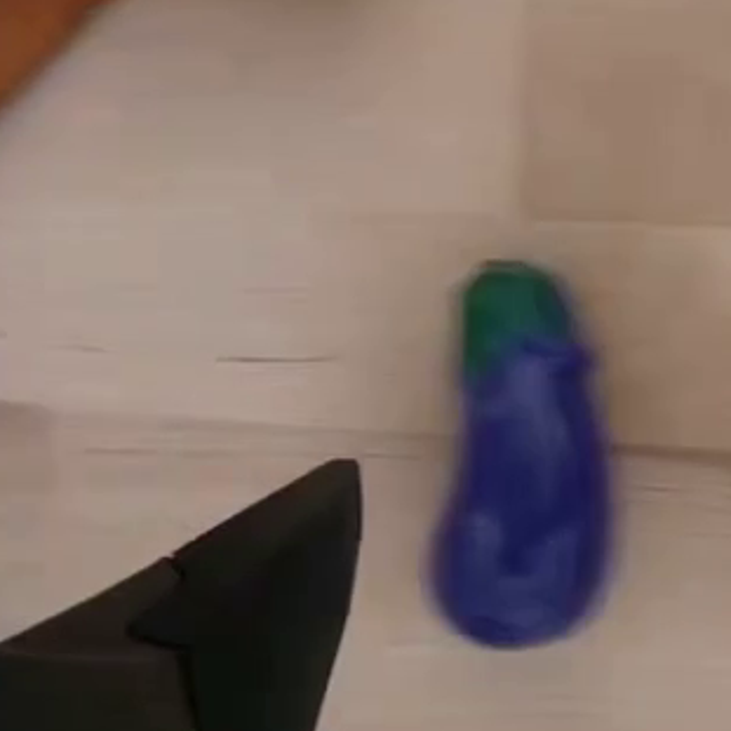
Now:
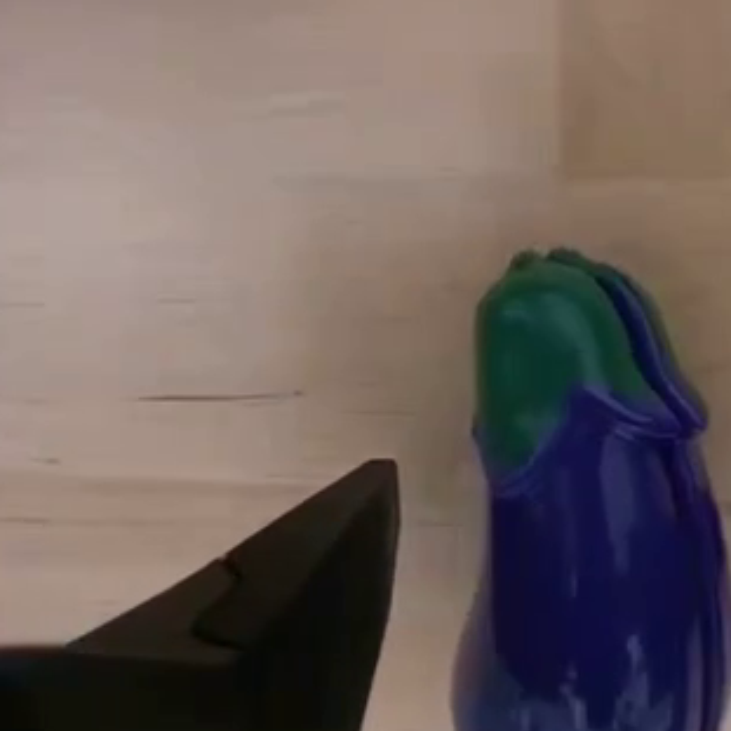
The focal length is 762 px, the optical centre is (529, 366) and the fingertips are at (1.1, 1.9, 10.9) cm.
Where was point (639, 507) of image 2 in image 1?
[552, 412]
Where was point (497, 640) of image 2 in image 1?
[470, 500]
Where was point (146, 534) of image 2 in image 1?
[207, 463]
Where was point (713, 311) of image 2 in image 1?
[616, 307]
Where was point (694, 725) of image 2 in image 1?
[572, 569]
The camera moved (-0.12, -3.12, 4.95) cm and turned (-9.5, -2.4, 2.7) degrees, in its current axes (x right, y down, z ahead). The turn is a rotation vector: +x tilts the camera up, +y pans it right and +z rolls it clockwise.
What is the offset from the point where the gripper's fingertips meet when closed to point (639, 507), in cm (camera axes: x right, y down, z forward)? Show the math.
In image 1: (552, 412)
Lens distortion: small
Corrected for the turn = (552, 412) rotated by (9.5, 2.4, -2.7) degrees = (583, 283)
Parallax in y = 283 − 507 = -224 px
Pixels from centre = 283 − 366 = -83 px
Depth = (focal length × move down − pixels from centre × move ahead) ÷ parallax = (762 × (-3.12) − (-83) × 4.95) ÷ (-224) = (-2377.44 − (-410.85)) ÷ (-224) = -1966.59 ÷ (-224) = 8.8 cm
Right of the camera = (x − centre x) × depth ÷ focal length = (639 − 529) × 8.8 ÷ 762 = 1.3 cm
Down from the camera = (y − centre y) × depth ÷ focal length = (507 − 366) × 8.8 ÷ 762 = 1.6 cm
Offset = (right, down, depth) − fingertips = (1.3, 1.6, 8.8) − (1.1, 1.9, 10.9) = (0.2, -0.3, -2.1) cm
Between the fingers? yes
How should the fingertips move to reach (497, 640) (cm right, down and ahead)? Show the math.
In image 1: (470, 500)
Lens distortion: small
Corrected for the turn = (470, 500) rotated by (9.5, 2.4, -2.7) degrees = (506, 374)
Parallax in y = 374 − 640 = -266 px
Pixels from centre = 374 − 366 = 8 px
Depth = (focal length × move down − pixels from centre × move ahead) ÷ parallax = (762 × (-3.12) − 8 × 4.95) ÷ (-266) = (-2377.44 − 39.6) ÷ (-266) = -2417.04 ÷ (-266) = 9.1 cm
Right of the camera = (x − centre x) × depth ÷ focal length = (497 − 529) × 9.1 ÷ 762 = -0.4 cm
Down from the camera = (y − centre y) × depth ÷ focal length = (640 − 366) × 9.1 ÷ 762 = 3.3 cm
Offset = (right, down, depth) − fingertips = (-0.4, 3.3, 9.1) − (1.1, 1.9, 10.9) = (-1.5, 1.4, -1.8) cm
Between the fingers? yes
